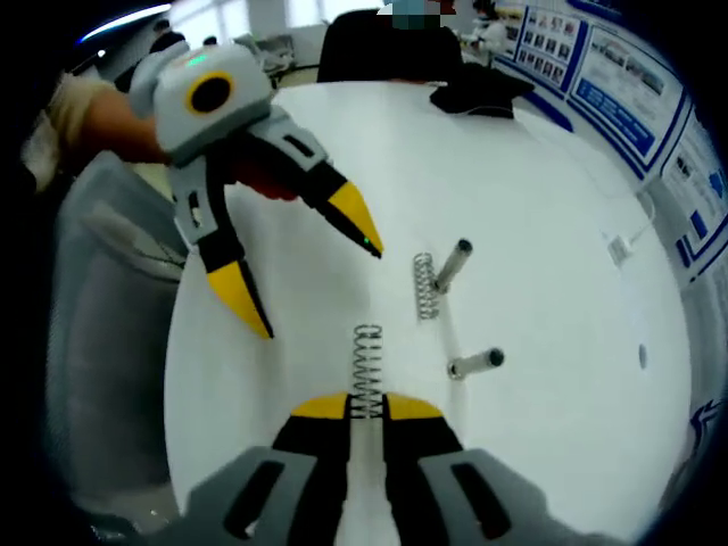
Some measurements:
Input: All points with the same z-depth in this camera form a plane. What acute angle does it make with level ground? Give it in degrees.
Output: 29
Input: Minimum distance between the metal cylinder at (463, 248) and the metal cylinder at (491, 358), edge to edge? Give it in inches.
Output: 2
